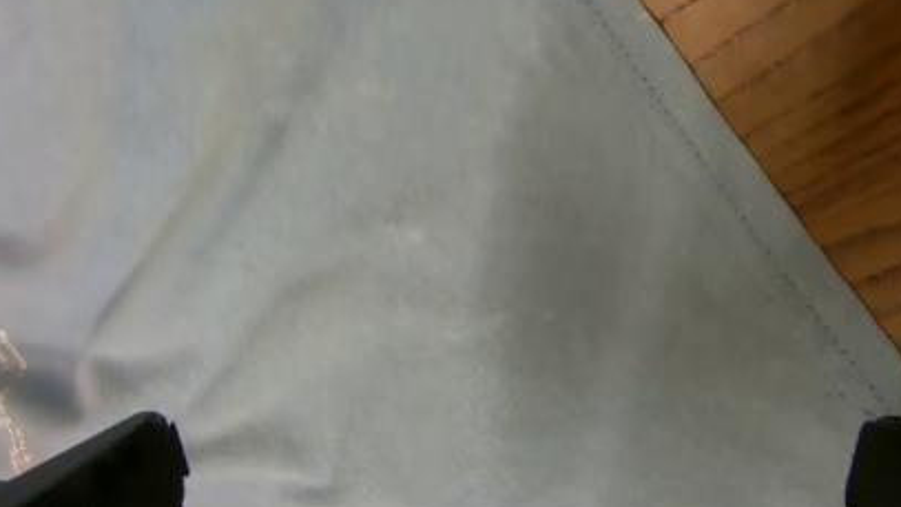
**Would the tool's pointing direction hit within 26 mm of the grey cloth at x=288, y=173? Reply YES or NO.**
NO

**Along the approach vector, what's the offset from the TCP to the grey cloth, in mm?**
108 mm

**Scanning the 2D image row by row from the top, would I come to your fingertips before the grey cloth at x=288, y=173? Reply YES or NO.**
NO

